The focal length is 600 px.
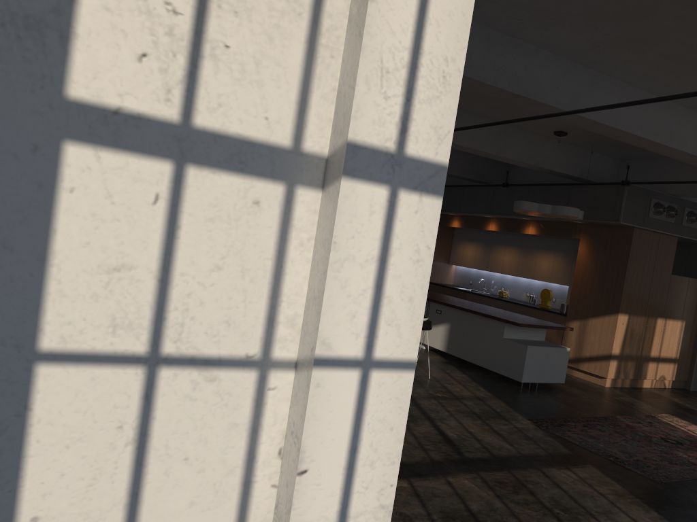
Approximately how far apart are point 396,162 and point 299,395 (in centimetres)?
85

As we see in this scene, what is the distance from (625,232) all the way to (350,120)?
30.1 feet

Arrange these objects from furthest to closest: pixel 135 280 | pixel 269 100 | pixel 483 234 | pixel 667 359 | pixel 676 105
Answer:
1. pixel 483 234
2. pixel 667 359
3. pixel 676 105
4. pixel 269 100
5. pixel 135 280

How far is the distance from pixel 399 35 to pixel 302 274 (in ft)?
2.79

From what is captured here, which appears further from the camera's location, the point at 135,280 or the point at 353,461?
the point at 353,461

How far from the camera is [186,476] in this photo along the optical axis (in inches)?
76.2

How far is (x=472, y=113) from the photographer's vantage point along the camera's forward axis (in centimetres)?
918

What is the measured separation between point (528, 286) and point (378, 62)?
11.5 meters

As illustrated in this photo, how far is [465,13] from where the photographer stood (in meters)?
2.08

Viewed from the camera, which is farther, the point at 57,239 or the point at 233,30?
the point at 233,30

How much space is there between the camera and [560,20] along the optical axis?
5230 mm

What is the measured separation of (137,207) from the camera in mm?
1765

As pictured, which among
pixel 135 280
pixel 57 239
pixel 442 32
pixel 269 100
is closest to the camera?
pixel 57 239

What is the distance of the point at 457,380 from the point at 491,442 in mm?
2723

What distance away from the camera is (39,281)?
1664mm

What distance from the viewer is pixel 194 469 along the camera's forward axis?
1947mm

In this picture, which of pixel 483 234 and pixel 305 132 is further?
pixel 483 234

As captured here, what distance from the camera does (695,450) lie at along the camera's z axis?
6.90 m

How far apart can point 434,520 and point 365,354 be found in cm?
254

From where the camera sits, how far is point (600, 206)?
995 centimetres

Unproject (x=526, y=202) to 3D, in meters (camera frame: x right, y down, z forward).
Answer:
(2.33, -1.09, 9.23)

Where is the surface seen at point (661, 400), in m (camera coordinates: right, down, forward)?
(4.61, 2.03, 9.67)

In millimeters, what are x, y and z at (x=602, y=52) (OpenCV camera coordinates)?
(2207, -2150, 5842)
